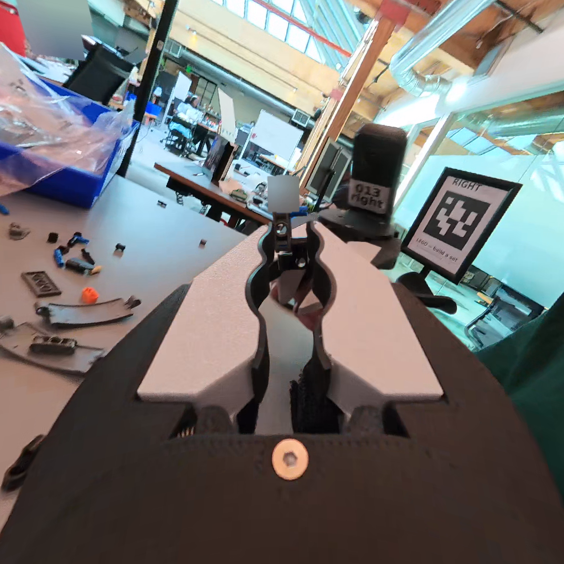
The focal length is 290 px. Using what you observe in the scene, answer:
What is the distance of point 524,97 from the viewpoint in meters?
2.458

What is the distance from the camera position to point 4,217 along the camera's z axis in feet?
0.979

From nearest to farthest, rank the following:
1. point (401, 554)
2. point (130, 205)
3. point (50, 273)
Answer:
point (401, 554) < point (50, 273) < point (130, 205)

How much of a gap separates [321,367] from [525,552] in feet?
0.137

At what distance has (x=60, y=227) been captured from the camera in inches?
12.89

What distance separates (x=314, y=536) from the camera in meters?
0.044

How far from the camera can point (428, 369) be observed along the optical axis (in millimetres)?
69

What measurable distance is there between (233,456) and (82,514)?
2.2 centimetres

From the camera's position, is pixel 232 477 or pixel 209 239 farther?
pixel 209 239

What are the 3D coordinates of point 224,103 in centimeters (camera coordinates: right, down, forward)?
(-38.9, -123.3, 191.0)

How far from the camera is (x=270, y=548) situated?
4.4 centimetres

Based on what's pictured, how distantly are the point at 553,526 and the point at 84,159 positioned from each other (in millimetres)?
468

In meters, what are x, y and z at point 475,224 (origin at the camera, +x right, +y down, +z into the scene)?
(0.561, -0.170, 0.812)

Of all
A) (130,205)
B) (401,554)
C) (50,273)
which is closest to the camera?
(401,554)

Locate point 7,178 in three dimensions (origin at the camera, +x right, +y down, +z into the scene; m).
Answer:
(-0.287, -0.111, 0.308)

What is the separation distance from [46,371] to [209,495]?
196 millimetres

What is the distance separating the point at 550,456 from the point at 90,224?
1.692ft

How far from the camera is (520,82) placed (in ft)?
8.110

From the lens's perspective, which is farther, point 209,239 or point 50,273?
point 209,239

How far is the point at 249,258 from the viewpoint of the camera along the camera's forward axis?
0.349 ft

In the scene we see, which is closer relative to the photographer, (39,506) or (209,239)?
(39,506)

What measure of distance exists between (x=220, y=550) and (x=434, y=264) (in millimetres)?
998

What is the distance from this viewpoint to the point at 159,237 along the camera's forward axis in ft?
1.368
